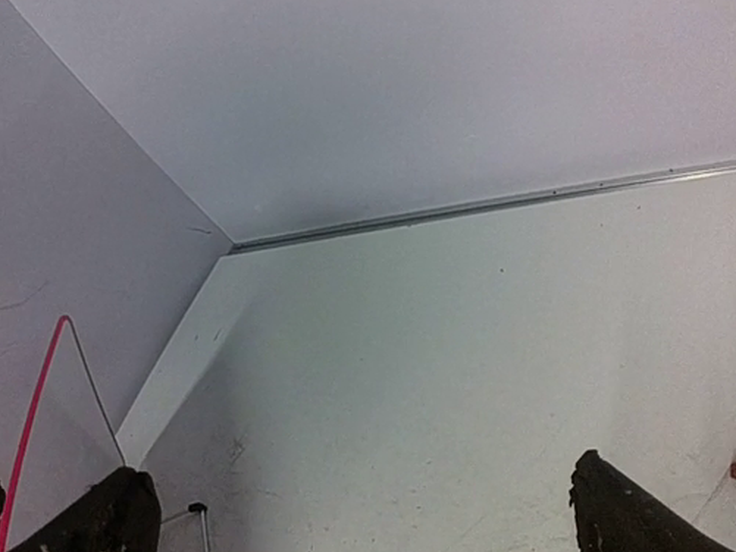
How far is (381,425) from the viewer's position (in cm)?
51.5

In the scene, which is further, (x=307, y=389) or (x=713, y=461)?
(x=307, y=389)

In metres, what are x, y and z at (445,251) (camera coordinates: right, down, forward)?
(0.099, -0.030, 0.637)

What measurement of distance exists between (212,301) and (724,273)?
0.81 m

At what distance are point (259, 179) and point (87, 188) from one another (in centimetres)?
32.7

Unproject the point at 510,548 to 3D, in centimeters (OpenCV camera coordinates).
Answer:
(11.3, 21.8, 35.4)

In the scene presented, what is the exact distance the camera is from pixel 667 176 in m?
0.50

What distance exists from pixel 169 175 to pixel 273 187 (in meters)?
0.26

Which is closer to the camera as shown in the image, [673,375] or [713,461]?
[713,461]

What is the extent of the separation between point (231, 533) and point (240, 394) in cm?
21.2

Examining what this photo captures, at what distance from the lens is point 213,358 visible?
77.9cm

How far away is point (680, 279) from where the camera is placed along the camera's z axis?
413 millimetres

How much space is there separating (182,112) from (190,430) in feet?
1.66

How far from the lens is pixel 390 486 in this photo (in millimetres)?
457

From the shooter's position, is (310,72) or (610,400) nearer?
(610,400)

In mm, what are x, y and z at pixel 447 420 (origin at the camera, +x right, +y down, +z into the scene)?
(77, 140, 473)

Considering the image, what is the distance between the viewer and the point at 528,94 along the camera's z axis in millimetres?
519

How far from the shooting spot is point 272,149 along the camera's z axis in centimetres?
76.6

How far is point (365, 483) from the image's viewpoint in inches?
18.71

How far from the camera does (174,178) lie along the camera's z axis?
0.95 metres

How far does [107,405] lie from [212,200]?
1.461 ft

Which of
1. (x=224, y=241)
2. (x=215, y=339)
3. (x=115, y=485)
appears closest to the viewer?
(x=115, y=485)

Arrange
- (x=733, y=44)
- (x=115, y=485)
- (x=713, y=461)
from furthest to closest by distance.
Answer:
(x=733, y=44) > (x=713, y=461) > (x=115, y=485)
